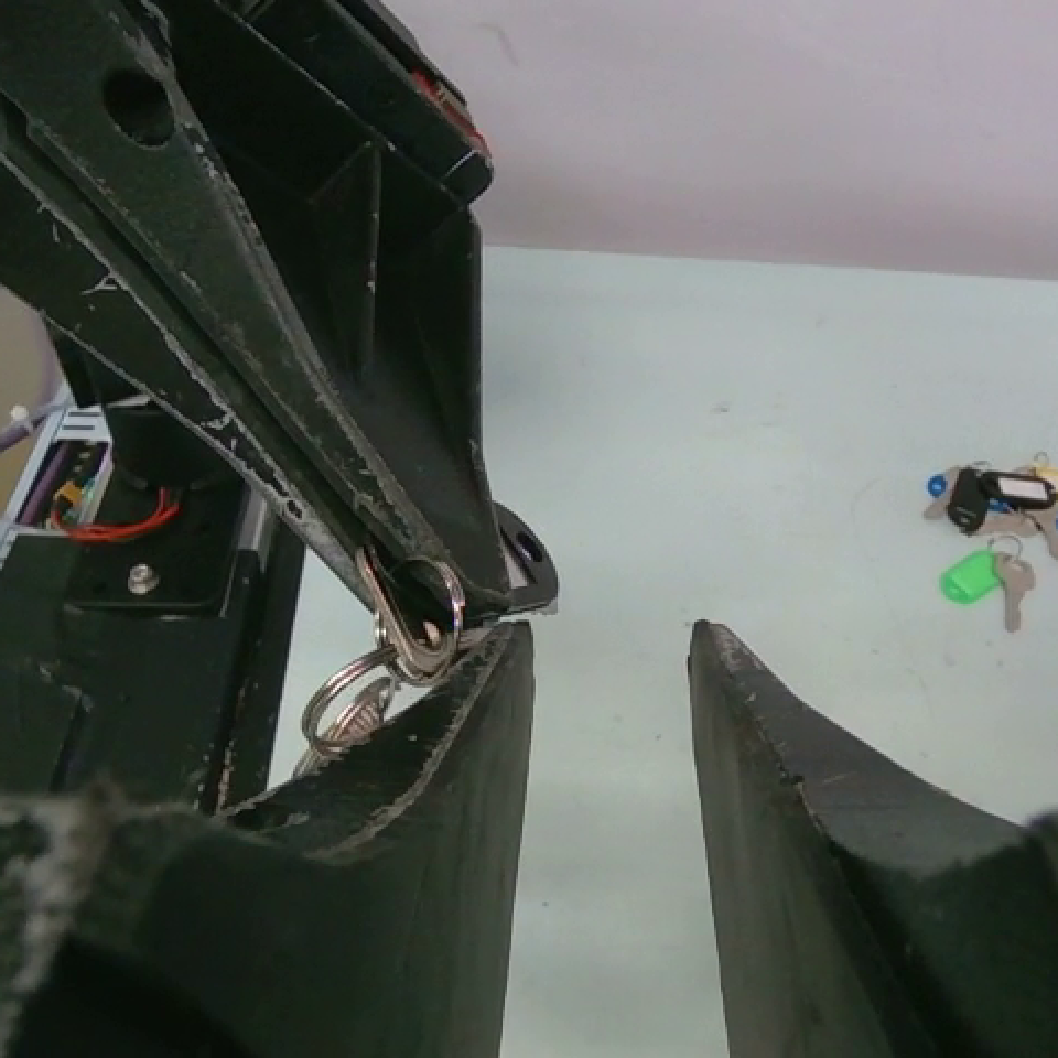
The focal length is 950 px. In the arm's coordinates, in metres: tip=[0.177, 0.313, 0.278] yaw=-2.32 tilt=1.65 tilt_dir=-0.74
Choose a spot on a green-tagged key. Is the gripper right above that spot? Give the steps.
Green-tagged key: at (966, 583)
Spot straight below the gripper: below the picture
Offset right in the picture ≈ 0.226 m
Offset up in the picture ≈ 0.253 m
Picture right, in the arm's axes = (cos(yaw), sin(yaw)) = (cos(-2.32), sin(-2.32)) = (-0.681, -0.732)
Picture up, in the arm's axes = (-sin(yaw), cos(yaw)) = (0.732, -0.681)
Move = offset right × picture right + offset up × picture up = 0.226 × (-0.681, -0.732) + 0.253 × (0.732, -0.681) = (0.031, -0.338) m
Goal = tip + move = (0.177, 0.313) + (0.031, -0.338) = (0.208, -0.025) m
Distance to move = √(0.031² + (-0.338)²) = 0.339 m
Lined up (within 0.02 m)? 0.339 ≥ 0.02, so no
